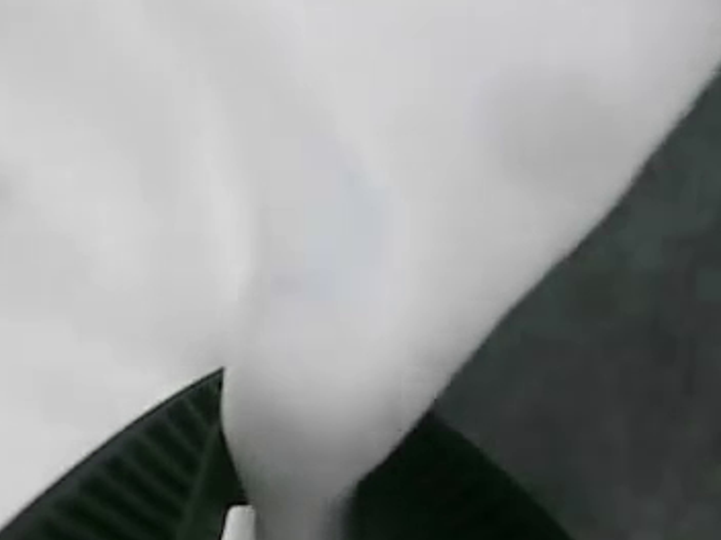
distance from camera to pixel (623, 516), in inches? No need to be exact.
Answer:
about 7in
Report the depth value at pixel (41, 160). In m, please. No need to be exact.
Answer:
about 0.13m
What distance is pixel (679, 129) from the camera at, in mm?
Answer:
about 143mm
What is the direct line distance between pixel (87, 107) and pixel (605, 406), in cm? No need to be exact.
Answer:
about 10cm
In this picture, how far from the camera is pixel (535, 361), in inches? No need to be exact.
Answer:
about 6in
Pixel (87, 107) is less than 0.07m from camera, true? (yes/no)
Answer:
no
